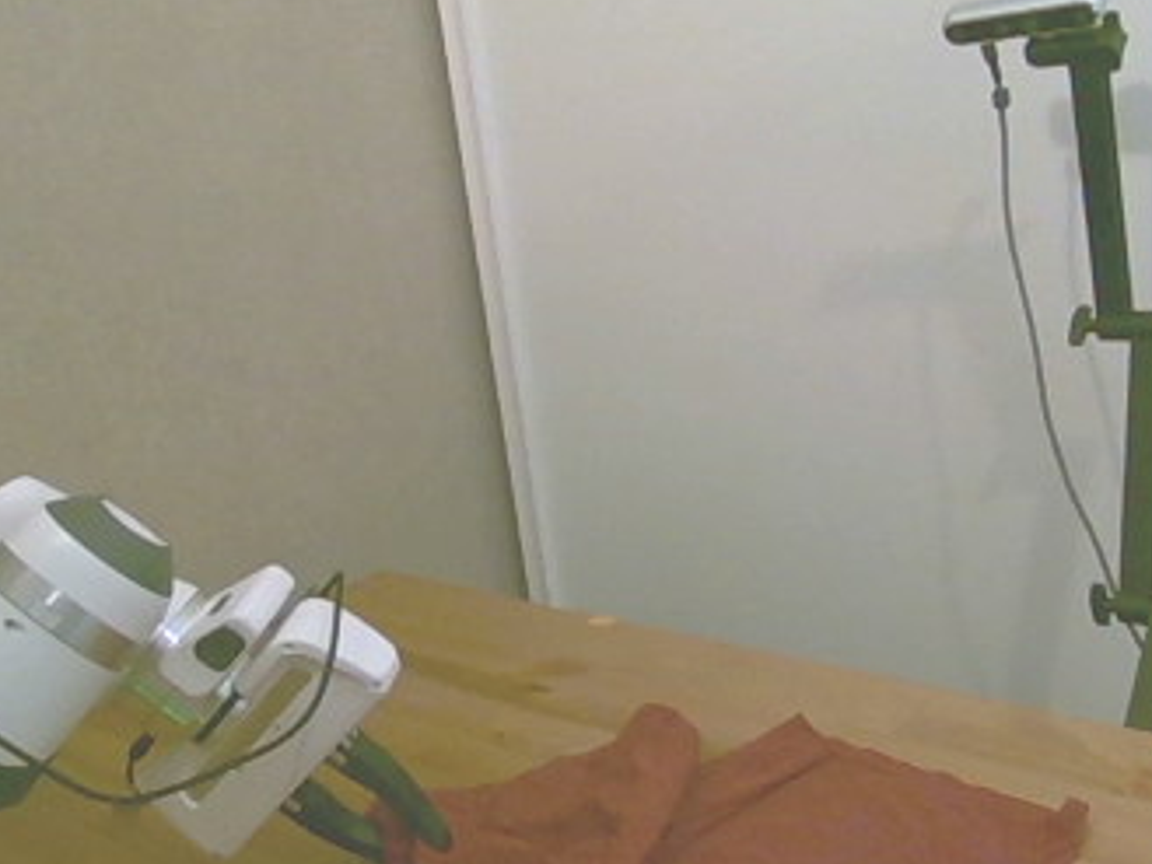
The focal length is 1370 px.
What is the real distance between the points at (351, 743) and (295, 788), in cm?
5.7
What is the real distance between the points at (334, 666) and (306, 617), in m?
0.03
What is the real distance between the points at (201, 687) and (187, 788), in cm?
10.4
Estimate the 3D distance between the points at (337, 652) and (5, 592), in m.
0.19
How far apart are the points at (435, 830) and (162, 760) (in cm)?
17.9
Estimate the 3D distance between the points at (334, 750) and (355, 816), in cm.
6.3
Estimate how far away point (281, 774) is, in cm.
85.7
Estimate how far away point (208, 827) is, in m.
0.88
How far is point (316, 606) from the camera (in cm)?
83.3
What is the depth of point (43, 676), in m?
0.72
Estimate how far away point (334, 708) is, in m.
0.83
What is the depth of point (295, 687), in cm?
82.9
